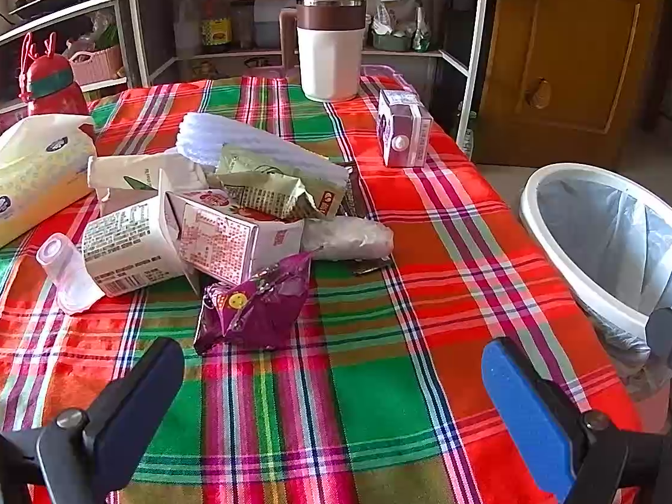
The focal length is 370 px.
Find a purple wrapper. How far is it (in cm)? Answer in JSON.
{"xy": [255, 305], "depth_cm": 15.8}
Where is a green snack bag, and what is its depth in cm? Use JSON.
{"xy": [276, 184], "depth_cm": 21.8}
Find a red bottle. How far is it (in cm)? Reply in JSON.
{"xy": [46, 85], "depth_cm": 30.1}
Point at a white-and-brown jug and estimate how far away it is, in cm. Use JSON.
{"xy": [331, 44], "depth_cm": 39.9}
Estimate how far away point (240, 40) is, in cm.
118.1
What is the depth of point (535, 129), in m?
1.250
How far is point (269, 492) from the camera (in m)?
0.129
